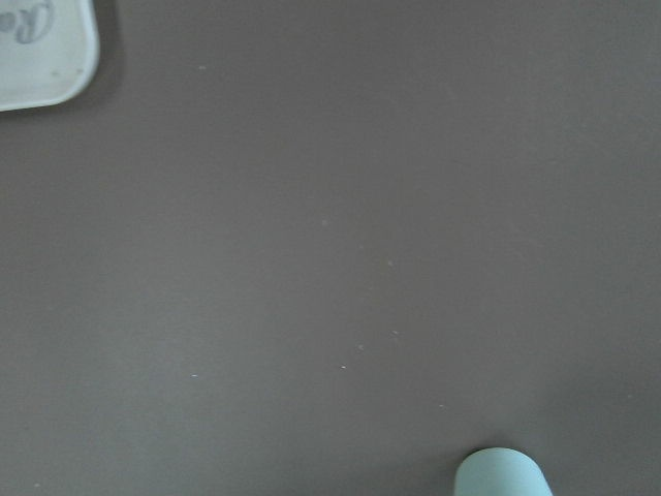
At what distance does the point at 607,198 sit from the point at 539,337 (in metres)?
0.089

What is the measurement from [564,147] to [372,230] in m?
0.106

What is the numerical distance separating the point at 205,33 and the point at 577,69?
18.0cm

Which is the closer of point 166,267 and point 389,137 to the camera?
point 389,137

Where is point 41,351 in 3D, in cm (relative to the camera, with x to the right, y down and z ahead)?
(-19.5, 6.8, 32.4)

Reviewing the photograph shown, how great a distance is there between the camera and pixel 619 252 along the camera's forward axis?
260 mm

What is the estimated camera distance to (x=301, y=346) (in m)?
0.303

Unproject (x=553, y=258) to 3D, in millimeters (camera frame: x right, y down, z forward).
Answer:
(122, 4, 265)

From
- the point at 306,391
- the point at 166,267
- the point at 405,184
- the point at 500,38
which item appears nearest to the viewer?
the point at 500,38

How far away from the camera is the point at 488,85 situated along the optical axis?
23.3cm

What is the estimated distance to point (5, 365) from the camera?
332 millimetres

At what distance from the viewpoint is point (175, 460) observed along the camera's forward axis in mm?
355

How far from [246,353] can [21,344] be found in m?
0.155

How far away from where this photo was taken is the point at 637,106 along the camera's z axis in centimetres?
23.1

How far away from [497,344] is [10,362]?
1.065ft

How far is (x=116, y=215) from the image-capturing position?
10.95 inches

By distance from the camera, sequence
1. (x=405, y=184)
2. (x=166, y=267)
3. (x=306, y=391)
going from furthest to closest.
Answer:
1. (x=306, y=391)
2. (x=166, y=267)
3. (x=405, y=184)

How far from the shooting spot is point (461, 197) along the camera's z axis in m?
0.256

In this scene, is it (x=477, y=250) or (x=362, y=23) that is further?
(x=477, y=250)

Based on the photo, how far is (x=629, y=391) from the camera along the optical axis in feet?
0.972

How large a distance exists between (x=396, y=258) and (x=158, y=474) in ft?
0.825

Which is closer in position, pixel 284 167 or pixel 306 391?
pixel 284 167

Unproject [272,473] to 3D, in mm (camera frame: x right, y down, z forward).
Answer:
(-43, 163, 352)
